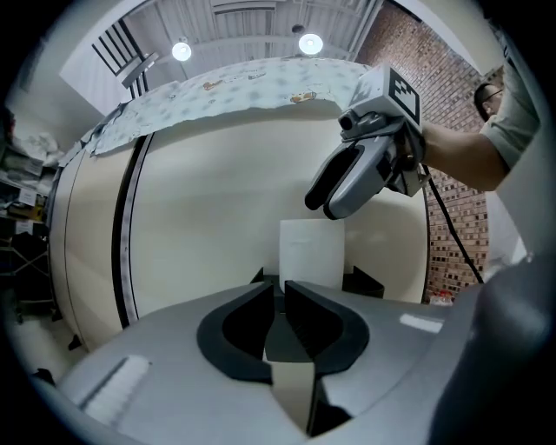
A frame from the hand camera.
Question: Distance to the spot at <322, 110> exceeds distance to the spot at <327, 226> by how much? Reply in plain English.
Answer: The spot at <322, 110> sits 11.8 centimetres further back.

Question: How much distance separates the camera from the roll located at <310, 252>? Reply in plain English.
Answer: Looks like 15.3 centimetres.

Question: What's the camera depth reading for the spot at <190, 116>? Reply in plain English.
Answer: Looks like 27.3 centimetres.

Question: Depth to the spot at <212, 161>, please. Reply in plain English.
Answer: Estimated at 28.8 centimetres.

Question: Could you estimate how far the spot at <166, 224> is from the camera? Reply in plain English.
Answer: Depth: 28.2 centimetres.

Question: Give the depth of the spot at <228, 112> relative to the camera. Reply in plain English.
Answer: I'd say 26.8 centimetres.

